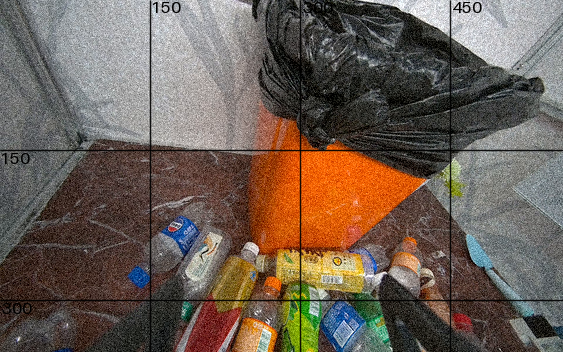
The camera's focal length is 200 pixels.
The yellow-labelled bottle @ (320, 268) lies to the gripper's right.
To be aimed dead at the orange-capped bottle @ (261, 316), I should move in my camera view down.
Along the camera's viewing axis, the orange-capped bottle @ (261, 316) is thirty centimetres out.
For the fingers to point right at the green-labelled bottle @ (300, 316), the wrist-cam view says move down.
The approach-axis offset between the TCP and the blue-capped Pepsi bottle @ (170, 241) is twenty centimetres.
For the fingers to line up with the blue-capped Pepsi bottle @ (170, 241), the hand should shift eighteen centimetres to the left.
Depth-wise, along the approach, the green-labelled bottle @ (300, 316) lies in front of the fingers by twelve centimetres.
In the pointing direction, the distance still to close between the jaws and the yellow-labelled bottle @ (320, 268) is eighteen centimetres.
